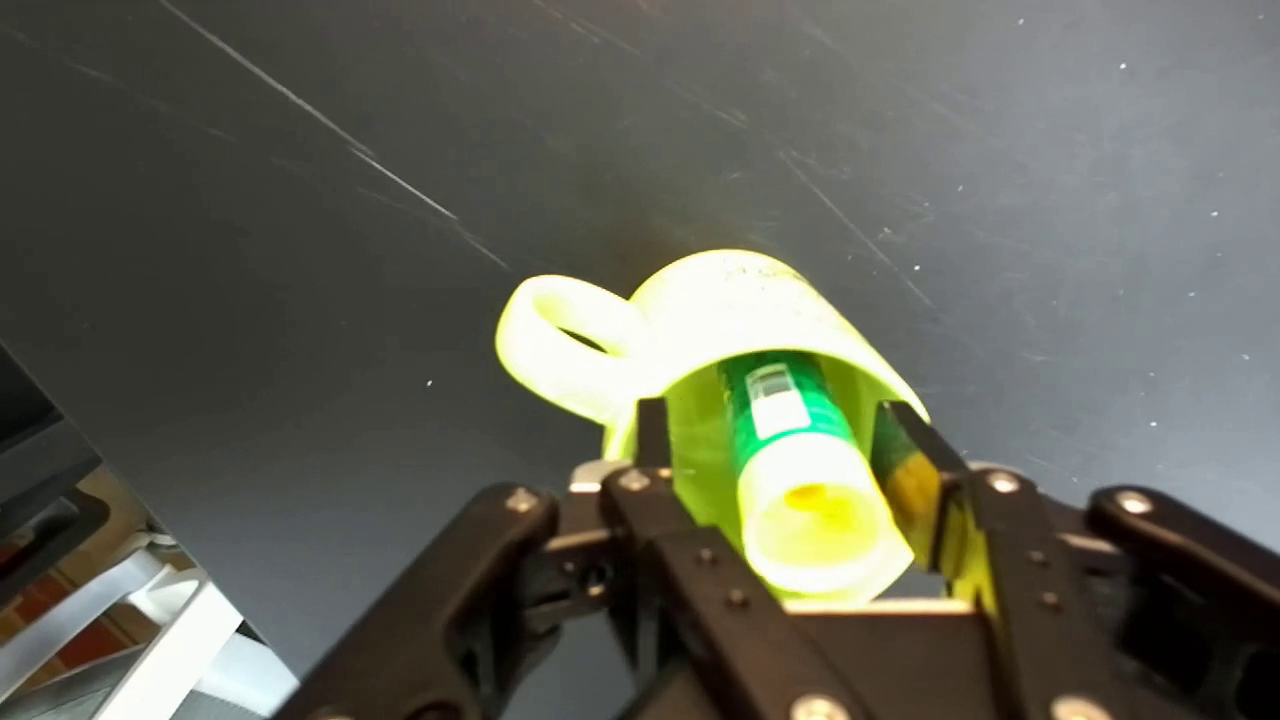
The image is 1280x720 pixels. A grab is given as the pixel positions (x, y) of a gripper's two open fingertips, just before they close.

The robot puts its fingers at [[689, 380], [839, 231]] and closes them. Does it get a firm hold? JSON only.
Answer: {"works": false, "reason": "slips"}

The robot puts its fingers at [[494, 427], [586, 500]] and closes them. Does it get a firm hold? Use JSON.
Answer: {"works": false, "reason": "misses"}

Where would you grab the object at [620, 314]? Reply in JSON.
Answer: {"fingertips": [[623, 269], [630, 448]]}

